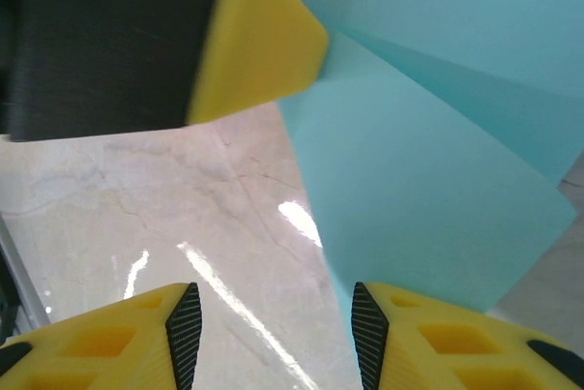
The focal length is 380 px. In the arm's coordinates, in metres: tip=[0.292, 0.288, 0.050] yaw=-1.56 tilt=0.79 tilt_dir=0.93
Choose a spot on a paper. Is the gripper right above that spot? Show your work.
Paper: pixel (429, 186)
Spot straight below the gripper: (343, 269)
Error right in the image ≈ 0.027 m
Error up in the image ≈ 0.027 m
Image right, in the arm's axes = (cos(yaw), sin(yaw)) = (cos(-1.56), sin(-1.56)) = (0.011, -1.000)
Image up, in the arm's axes = (-sin(yaw), cos(yaw)) = (1.000, 0.011)
Move = error right × image right + error up × image up = 0.027 × (0.011, -1.000) + 0.027 × (1.000, 0.011) = (0.027, -0.027) m
New position = tip + move = (0.292, 0.288) + (0.027, -0.027) = (0.319, 0.261) m
Length of the move = √(0.027² + (-0.027)²) = 0.038 m
Lined up (within 0.02 m)? 0.038 ≥ 0.02, so no
